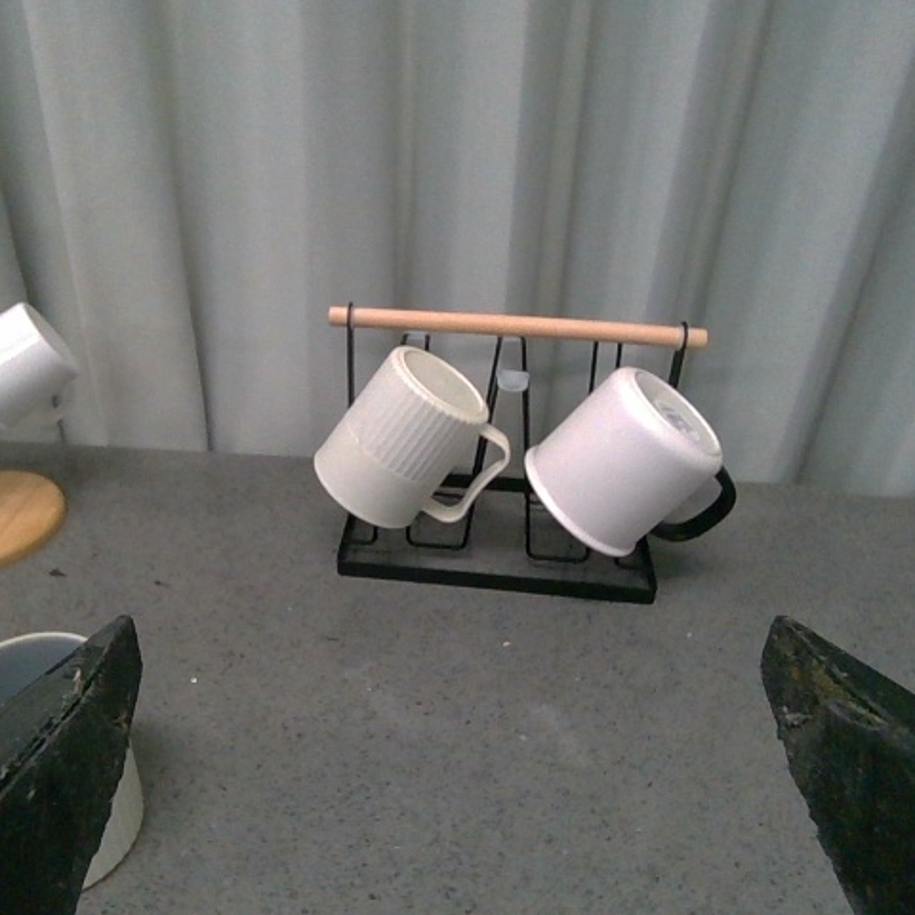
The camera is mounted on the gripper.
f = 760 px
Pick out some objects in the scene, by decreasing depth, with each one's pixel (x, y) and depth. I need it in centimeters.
- black metal dish rack: [508, 540]; 57.9 cm
- white mug: [418, 416]; 46.0 cm
- white mug: [614, 473]; 45.0 cm

